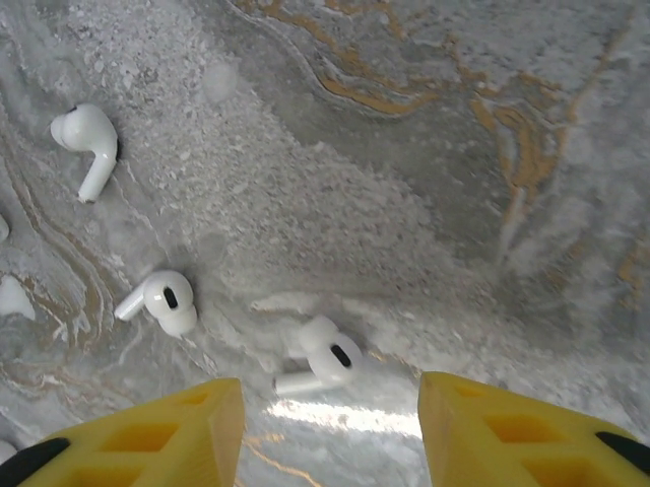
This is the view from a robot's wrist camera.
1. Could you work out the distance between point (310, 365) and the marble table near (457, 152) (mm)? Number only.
76
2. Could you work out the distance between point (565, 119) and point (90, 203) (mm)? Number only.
154
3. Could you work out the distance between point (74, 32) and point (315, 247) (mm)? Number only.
115
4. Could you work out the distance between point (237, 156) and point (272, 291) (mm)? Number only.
46
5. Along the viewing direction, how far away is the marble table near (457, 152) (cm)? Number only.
11.1
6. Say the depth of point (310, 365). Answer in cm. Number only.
12.0
